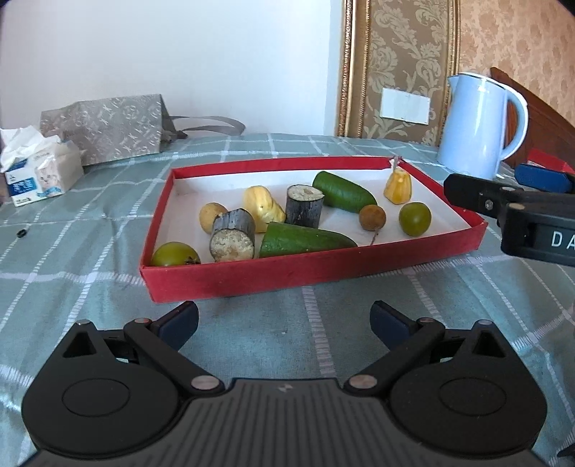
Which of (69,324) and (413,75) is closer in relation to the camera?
(69,324)

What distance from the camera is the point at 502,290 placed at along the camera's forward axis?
0.630ft

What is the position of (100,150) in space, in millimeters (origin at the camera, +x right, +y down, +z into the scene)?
(-353, -171, 408)

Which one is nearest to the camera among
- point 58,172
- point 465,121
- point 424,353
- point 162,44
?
point 424,353

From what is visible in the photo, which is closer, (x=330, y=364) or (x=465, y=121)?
(x=330, y=364)

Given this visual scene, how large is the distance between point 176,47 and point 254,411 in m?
0.84

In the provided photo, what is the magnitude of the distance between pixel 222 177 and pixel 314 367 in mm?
252

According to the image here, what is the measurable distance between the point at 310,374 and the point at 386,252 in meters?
0.11

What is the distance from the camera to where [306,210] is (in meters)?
0.24

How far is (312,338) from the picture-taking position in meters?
0.16

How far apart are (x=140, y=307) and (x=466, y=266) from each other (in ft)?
0.94

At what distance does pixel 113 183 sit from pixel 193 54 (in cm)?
49.8

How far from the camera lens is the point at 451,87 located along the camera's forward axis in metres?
0.45

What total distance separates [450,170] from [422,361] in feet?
1.85

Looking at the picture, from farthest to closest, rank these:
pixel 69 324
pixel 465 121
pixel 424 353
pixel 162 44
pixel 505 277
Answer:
1. pixel 162 44
2. pixel 465 121
3. pixel 505 277
4. pixel 69 324
5. pixel 424 353

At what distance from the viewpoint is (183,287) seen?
16.8 cm

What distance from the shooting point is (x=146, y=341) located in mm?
74

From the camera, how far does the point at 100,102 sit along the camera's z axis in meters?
0.37

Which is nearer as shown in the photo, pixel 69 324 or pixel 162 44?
pixel 69 324

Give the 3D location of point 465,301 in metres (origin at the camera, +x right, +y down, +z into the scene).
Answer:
(0.151, 0.052, 0.183)

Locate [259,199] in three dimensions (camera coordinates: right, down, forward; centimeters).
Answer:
(-2.3, -3.5, 23.7)

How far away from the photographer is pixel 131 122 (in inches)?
16.39

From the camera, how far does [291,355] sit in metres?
0.15
